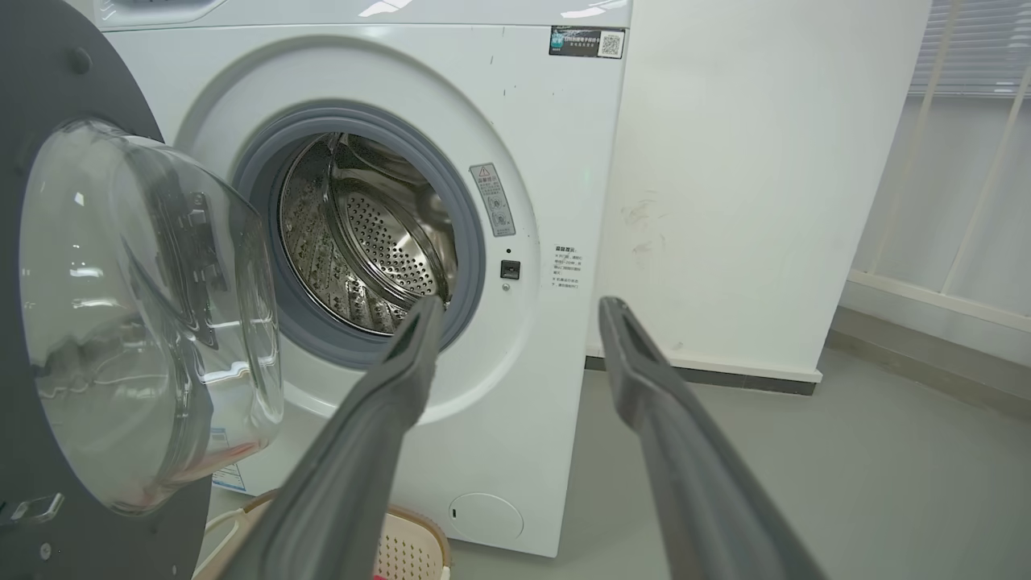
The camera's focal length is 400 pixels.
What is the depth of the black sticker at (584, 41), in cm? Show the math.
Physical size ≈ 6.9 cm
Edges: (549, 39), (624, 44)
Apparent size = sqrt((624 - 549)^2 + (44 - 39)^2) = 75 px
Distance = focal length * physical size / apparent size = 400 * 6.9 / 75 = 36.8 cm
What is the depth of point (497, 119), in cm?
39.6
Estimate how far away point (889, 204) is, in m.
1.140
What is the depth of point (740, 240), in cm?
96.9
